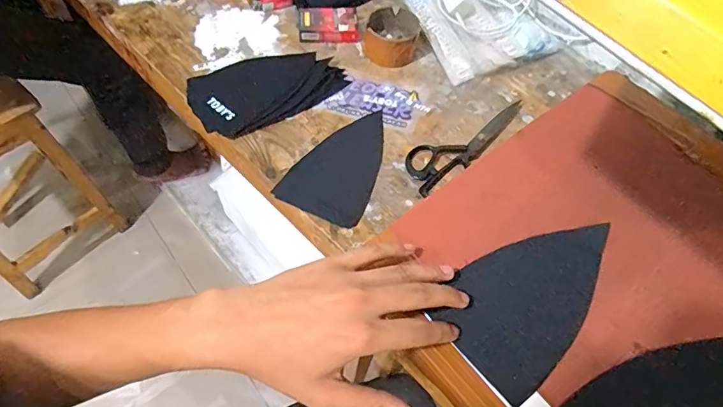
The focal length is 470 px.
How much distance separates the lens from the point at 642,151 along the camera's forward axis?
46.7cm

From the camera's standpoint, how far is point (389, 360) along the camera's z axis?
1.976ft

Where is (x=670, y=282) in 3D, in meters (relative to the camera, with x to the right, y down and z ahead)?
(0.258, 0.066, 0.389)

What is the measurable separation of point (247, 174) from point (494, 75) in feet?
1.306

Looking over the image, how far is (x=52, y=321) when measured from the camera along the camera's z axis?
349mm

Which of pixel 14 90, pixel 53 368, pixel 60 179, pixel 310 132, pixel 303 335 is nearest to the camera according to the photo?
pixel 303 335

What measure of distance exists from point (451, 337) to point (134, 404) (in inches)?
41.11

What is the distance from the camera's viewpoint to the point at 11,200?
1319 millimetres

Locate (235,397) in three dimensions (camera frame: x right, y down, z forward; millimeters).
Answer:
(-304, 468, 1124)

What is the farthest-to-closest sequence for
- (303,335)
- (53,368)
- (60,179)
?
(60,179) → (53,368) → (303,335)

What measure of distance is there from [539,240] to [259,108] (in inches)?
16.71

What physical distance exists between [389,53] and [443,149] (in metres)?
0.188

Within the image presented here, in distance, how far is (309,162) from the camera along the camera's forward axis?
610 millimetres

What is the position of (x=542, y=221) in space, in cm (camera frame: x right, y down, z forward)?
(15.9, 1.6, 41.0)

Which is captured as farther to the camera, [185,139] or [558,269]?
[185,139]

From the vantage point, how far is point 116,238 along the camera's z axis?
4.345 ft

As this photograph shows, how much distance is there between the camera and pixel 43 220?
55.40 inches

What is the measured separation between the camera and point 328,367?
30.3 centimetres

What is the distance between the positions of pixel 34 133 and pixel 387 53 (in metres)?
0.765

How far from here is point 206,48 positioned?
710 mm

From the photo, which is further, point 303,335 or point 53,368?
point 53,368

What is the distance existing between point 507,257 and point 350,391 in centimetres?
17.4

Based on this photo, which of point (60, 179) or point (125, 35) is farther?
point (60, 179)
